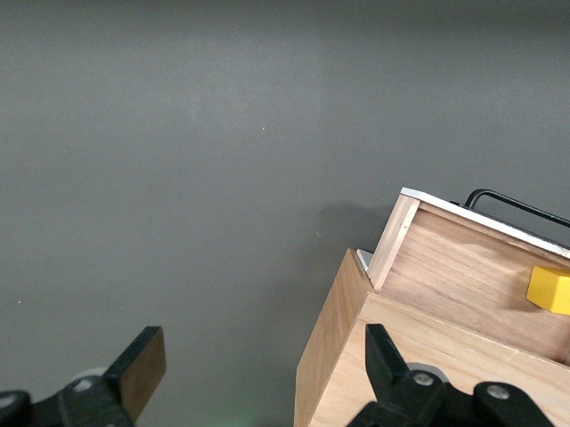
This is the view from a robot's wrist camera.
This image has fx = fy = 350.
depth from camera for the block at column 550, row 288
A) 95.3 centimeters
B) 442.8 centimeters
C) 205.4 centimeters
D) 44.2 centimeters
D)
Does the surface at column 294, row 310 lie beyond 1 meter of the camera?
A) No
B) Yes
A)
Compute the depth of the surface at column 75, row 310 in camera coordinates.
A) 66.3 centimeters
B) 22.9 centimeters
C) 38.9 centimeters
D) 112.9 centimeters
A)
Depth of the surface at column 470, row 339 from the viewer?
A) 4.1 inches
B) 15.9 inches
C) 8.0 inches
B)
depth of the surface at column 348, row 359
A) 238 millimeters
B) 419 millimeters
B)
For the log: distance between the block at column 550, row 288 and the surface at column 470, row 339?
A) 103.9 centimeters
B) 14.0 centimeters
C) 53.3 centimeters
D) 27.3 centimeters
B)
